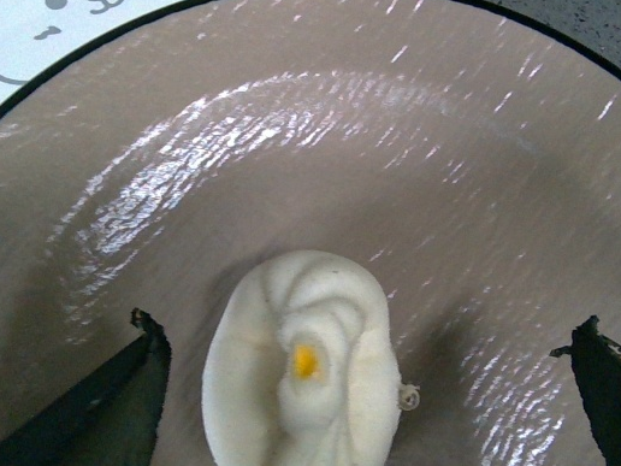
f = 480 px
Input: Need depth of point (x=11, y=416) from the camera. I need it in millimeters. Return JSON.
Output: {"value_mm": 114}
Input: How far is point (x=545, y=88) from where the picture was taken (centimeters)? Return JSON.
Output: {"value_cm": 14.2}
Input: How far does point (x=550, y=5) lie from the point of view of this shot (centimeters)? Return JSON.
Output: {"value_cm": 22.1}
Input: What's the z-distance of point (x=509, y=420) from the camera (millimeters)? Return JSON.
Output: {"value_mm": 119}
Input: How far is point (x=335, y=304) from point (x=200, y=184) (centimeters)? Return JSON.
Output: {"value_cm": 6.4}
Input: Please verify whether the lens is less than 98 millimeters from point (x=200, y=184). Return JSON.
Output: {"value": false}
